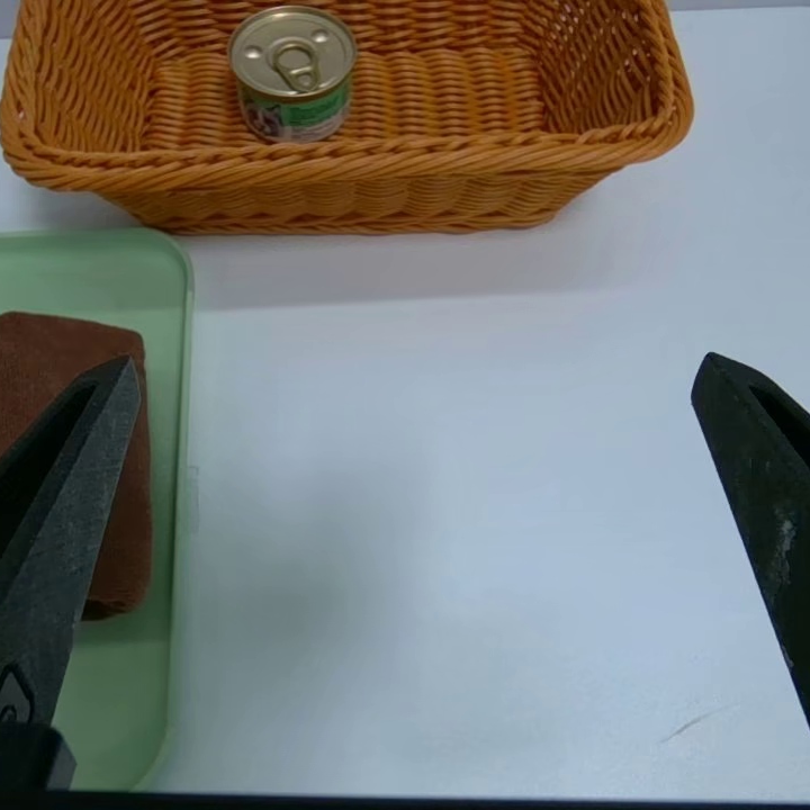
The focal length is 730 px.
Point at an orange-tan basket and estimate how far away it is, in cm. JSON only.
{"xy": [521, 93], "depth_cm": 41.7}
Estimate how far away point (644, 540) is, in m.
0.316
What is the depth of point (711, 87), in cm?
43.5
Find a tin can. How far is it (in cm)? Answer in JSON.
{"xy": [291, 46], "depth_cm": 37.5}
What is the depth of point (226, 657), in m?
0.297
